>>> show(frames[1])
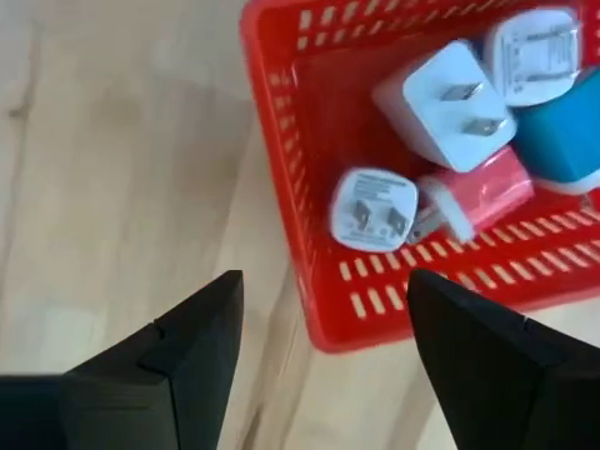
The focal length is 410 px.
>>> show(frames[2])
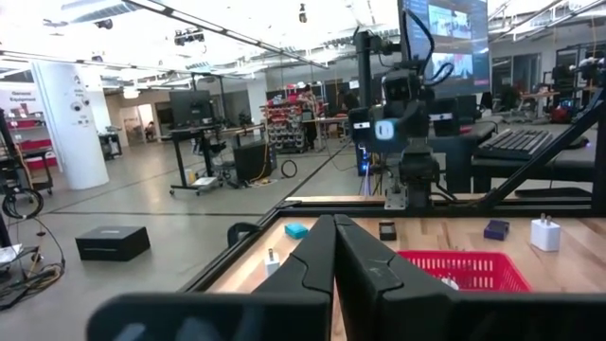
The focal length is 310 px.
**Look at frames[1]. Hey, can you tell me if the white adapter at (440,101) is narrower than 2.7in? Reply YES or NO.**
YES

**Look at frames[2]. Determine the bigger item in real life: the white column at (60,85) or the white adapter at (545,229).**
white column

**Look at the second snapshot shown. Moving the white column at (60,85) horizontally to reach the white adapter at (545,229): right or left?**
right

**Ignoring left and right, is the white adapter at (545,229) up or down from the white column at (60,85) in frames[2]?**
down

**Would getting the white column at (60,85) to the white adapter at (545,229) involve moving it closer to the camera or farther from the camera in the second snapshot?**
closer

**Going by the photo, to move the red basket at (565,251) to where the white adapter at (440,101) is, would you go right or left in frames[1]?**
left

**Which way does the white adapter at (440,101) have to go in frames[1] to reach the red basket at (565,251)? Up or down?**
down

